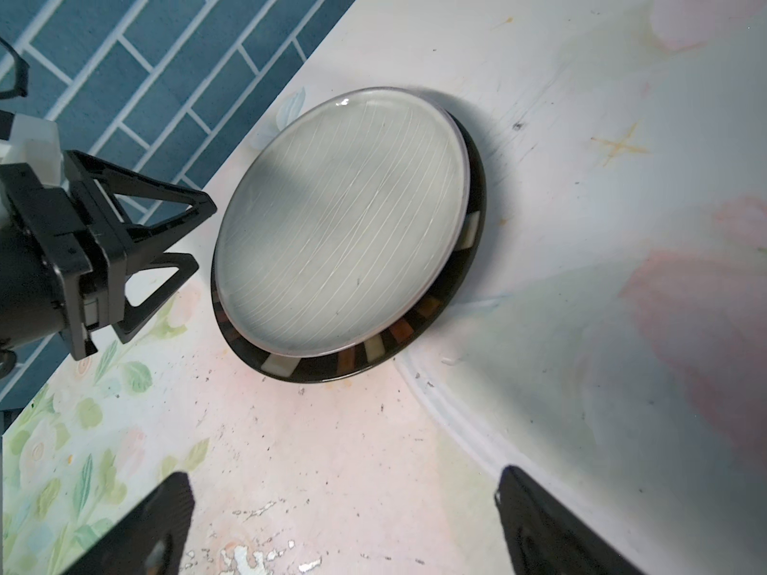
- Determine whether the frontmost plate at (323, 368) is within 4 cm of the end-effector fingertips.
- No.
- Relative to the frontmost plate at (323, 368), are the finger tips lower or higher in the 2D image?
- Lower.
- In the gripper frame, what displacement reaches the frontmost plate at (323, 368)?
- 0.8 cm left, 4.0 cm down, 10.3 cm forward.
